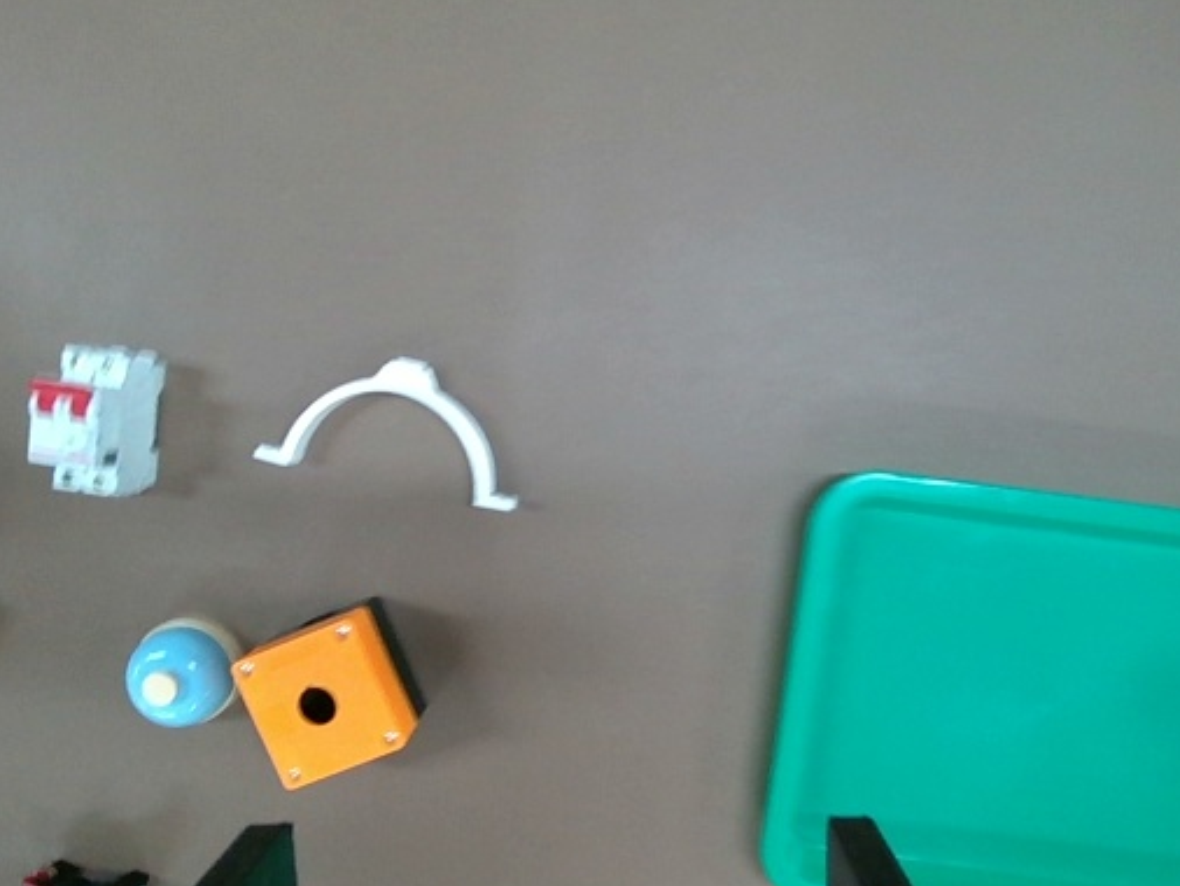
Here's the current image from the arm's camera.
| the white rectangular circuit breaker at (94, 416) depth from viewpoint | 46.9 cm |
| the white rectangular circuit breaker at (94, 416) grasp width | 6.6 cm |
